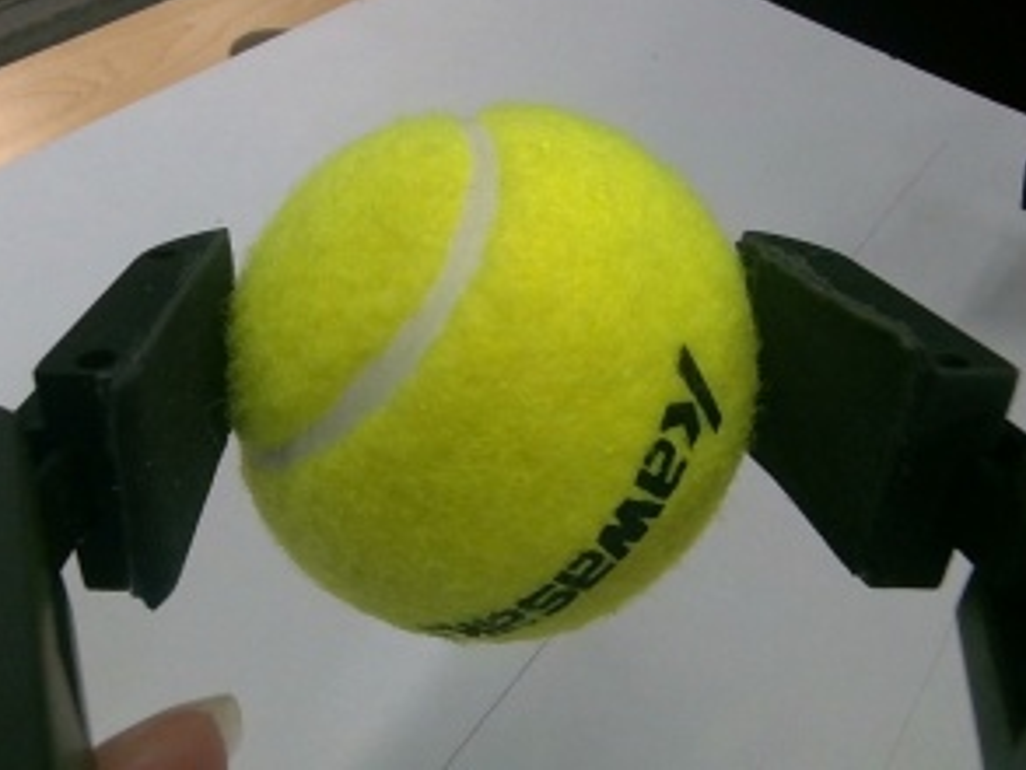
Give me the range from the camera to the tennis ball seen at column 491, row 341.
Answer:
7.7 centimetres
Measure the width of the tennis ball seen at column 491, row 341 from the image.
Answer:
6.5 centimetres
